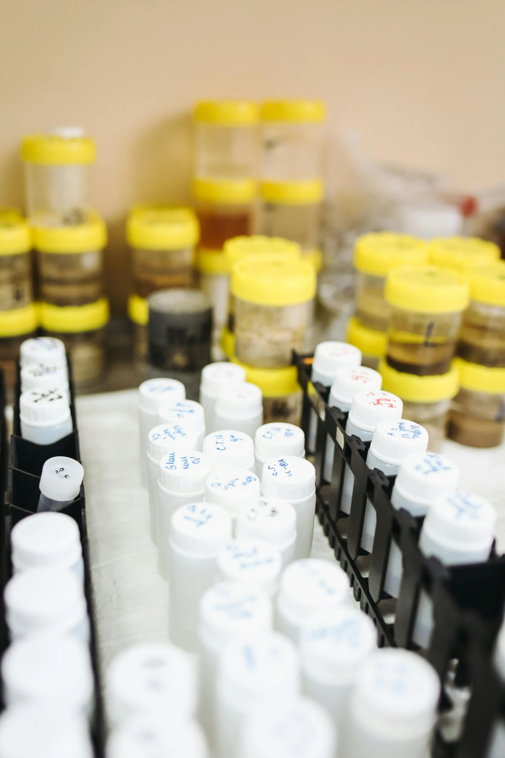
Query: What's the camera depth reading for the white sample container at (453,543)? Tell me briefly.
Result: Looks like 39.4cm.
Query: Tell me the distance from the viewpoint to the clear plastic jar at (424,318). Tell me briefly.
Result: I'd say 56.5cm.
Query: What distance is the plastic sample jar at (270,309) from the camera at? Tell me briefly.
Result: 56.7cm or so.
Query: What distance separates the yellow screw lid at (273,280) from the white sample container at (453,543)? Tell me briefly.
Result: It comes to 21.0cm.
Query: Estimate the distance from the camera to the white cap at (396,695). Tell me briefly.
Result: It's 35.0cm away.
Query: how far away is the yellow screw lid at (273,280) from the camera in this shot
Tell me briefly.
Result: Maybe 54.7cm.
Query: Need depth of the white screw cap vial at (295,493) from the camera. Tell me briefly.
Result: Its depth is about 44.2cm.
